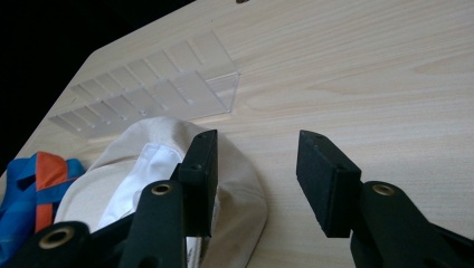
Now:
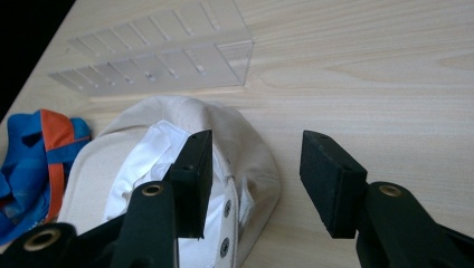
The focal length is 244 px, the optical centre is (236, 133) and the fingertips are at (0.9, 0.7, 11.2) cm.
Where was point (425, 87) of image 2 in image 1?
[403, 94]
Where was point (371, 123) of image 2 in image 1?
[355, 133]
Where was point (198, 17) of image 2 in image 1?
[186, 55]
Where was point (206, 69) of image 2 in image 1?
[195, 102]
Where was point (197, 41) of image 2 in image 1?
[187, 79]
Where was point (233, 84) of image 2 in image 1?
[220, 112]
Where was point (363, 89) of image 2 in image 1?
[344, 103]
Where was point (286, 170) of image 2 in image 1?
[273, 190]
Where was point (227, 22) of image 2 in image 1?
[213, 57]
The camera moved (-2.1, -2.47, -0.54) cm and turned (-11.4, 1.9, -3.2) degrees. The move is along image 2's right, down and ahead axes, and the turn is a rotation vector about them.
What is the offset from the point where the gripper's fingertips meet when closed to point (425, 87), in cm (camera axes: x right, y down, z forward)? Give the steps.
Match in image 1: (403, 94)
Lens distortion: small
With the camera's turn undone = (403, 94) rotated by (11.4, -1.9, 3.2) degrees = (402, 53)
Shift in y = 53 − 87 = -34 px
Pixels from centre = 53 − 133 = -80 px
Depth = (focal length × move down − pixels from centre × move ahead) ÷ shift = (244 × (-2.47) − (-80) × (-0.54)) ÷ (-34) = (-602.68 − 43.2) ÷ (-34) = -645.88 ÷ (-34) = 19.0 cm
Right of the camera ≈ 14.9 cm
Down from the camera ≈ -3.6 cm
Offset = (right, down, depth) − fingertips = (14.9, -3.6, 19.0) − (0.9, 0.7, 11.2) = (14.0, -4.3, 7.8) cm
Between the fingers? no
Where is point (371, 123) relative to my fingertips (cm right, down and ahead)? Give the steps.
Match in image 1: (355, 133)
Lens distortion: small
With the camera's turn undone = (355, 133) rotated by (11.4, -1.9, 3.2) degrees = (348, 91)
Shift in y = 91 − 123 = -32 px
Pixels from centre = 91 − 133 = -42 px
Depth = (focal length × move down − pixels from centre × move ahead) ÷ shift = (244 × (-2.47) − (-42) × (-0.54)) ÷ (-32) = (-602.68 − 22.68) ÷ (-32) = -625.36 ÷ (-32) = 19.5 cm
Right of the camera = (x − centre x) × depth ÷ focal length = (371 − 236) × 19.5 ÷ 244 = 10.8 cm
Down from the camera = (y − centre y) × depth ÷ focal length = (123 − 133) × 19.5 ÷ 244 = -0.8 cm
Offset = (right, down, depth) − fingertips = (10.8, -0.8, 19.5) − (0.9, 0.7, 11.2) = (9.9, -1.5, 8.3) cm
Between the fingers? no
